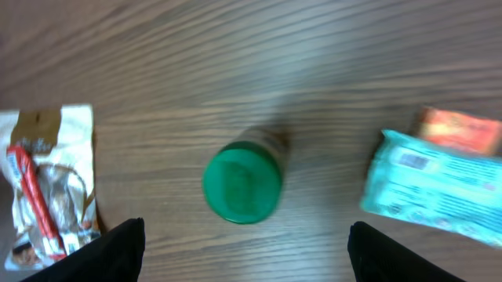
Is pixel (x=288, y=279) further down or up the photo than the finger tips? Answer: down
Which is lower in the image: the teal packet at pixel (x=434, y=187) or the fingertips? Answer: the fingertips
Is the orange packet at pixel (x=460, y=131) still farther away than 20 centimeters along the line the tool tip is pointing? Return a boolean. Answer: false
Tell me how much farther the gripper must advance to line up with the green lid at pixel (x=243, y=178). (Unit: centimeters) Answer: 6.7
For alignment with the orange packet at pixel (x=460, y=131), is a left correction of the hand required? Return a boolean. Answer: false
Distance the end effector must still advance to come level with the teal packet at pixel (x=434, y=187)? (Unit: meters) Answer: 0.111
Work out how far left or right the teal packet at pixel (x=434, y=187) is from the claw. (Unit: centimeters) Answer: 16.0 right
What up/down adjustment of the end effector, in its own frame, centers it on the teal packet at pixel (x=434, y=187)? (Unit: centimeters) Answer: 5.7 down
